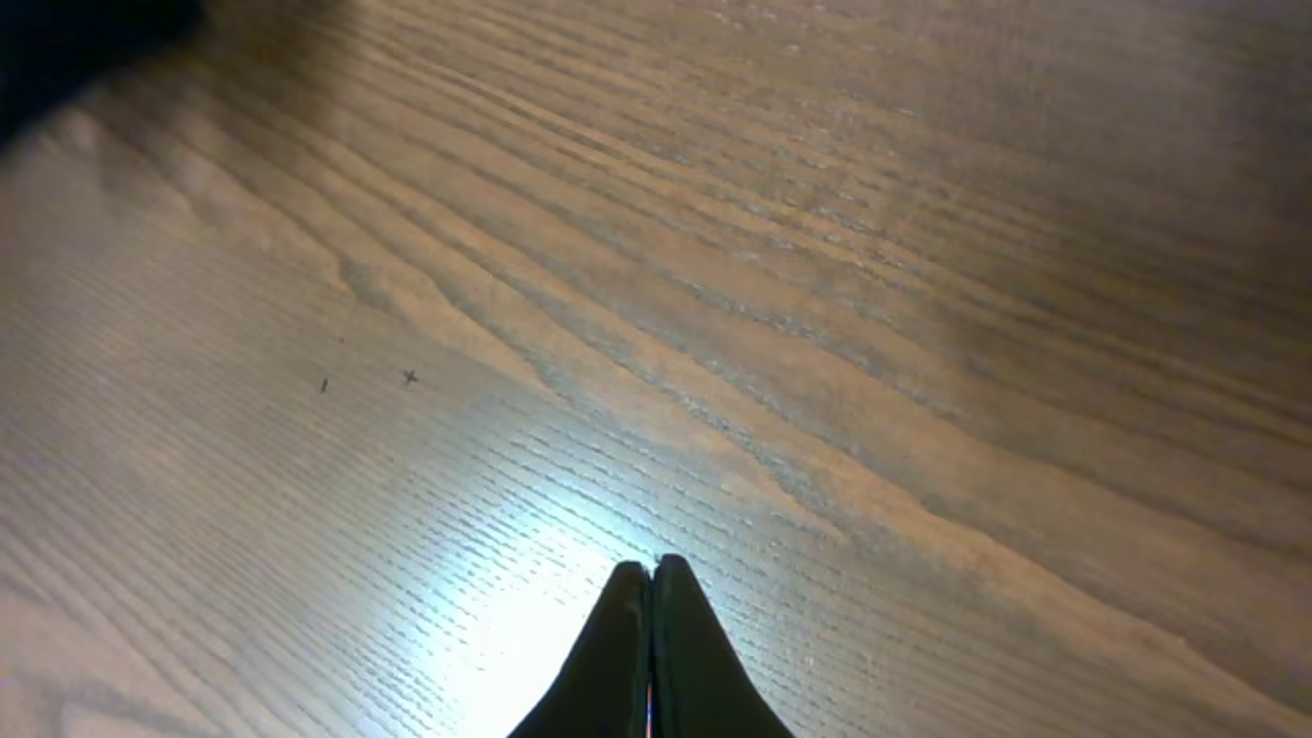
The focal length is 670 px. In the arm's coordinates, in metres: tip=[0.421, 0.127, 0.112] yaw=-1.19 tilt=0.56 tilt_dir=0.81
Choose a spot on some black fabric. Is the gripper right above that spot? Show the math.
Black fabric: at (70, 39)
Spot straight below the gripper: (746, 502)
Offset right in the image ≈ -0.305 m
Offset up in the image ≈ 0.195 m
Image right, in the arm's axes = (cos(yaw), sin(yaw)) = (cos(-1.19), sin(-1.19)) = (0.372, -0.928)
Image up, in the arm's axes = (-sin(yaw), cos(yaw)) = (0.928, 0.372)
Move = offset right * image right + offset up * image up = -0.305 * (0.372, -0.928) + 0.195 * (0.928, 0.372) = (0.068, 0.356) m
Goal = tip + move = (0.421, 0.127) + (0.068, 0.356) = (0.489, 0.483) m
Length of the move = sqrt(0.068^2 + 0.356^2) = 0.362 m
Lined up (within 0.02 m)? 0.362 >= 0.02, so no
